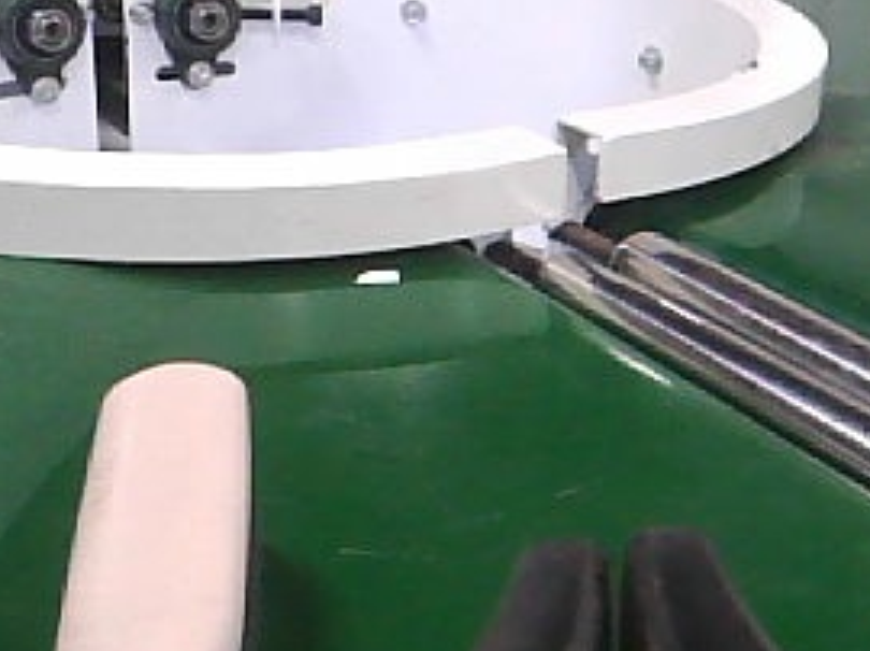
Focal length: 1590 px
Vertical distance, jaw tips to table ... 18 centimeters.
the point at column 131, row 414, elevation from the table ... 5 centimeters.
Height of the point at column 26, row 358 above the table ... 0 centimeters.
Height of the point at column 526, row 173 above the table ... 3 centimeters.
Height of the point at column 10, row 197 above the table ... 3 centimeters.
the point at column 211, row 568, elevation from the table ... 5 centimeters.
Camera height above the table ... 25 centimeters.
